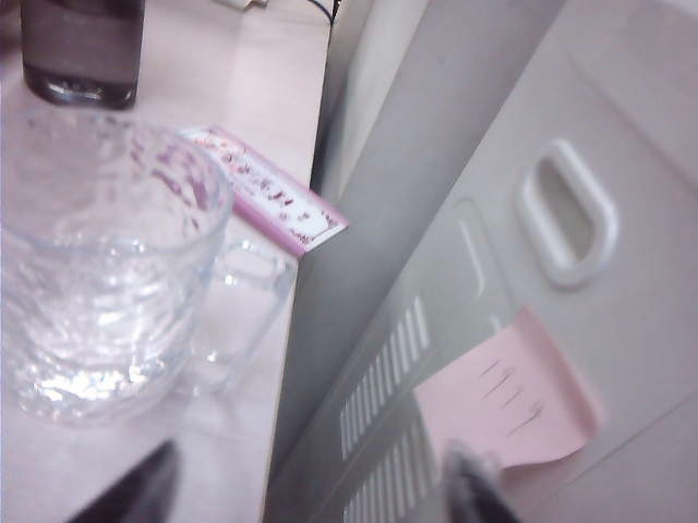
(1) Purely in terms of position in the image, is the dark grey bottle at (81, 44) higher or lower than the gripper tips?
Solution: Higher.
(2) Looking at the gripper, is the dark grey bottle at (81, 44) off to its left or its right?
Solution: Left.
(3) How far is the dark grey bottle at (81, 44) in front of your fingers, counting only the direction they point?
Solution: 27.4 centimetres.
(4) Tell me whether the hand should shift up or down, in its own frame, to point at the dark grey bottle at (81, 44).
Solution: Up.
